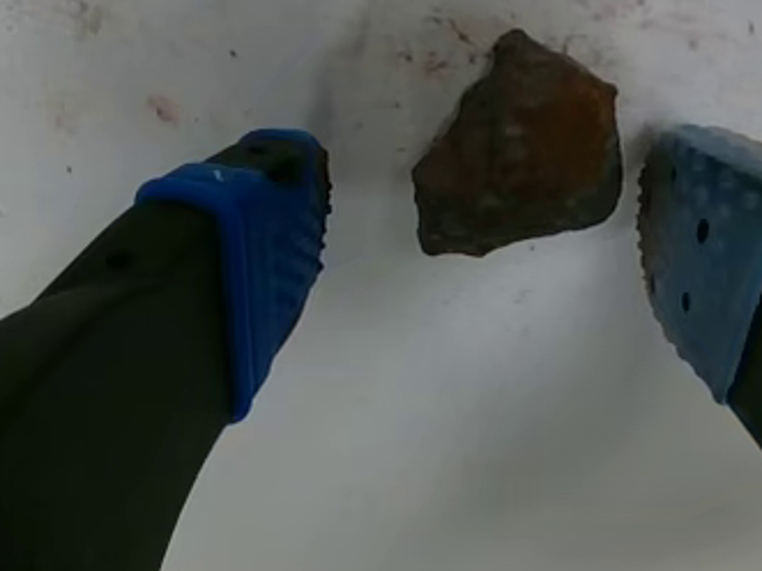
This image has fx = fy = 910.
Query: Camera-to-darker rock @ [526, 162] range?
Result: Approximately 0.103 metres.
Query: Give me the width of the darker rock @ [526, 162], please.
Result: Approximately 0.023 metres.
